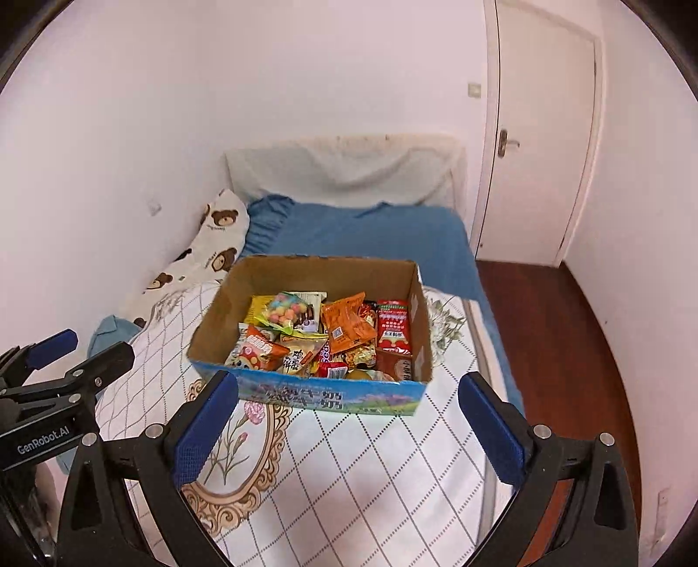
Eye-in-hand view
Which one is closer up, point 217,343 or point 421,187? Point 217,343.
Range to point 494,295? 150.3 cm.
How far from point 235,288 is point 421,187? 126.1 cm.
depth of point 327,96 116.5 cm.
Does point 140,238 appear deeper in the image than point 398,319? Yep.
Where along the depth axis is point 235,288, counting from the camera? 43.0 cm.
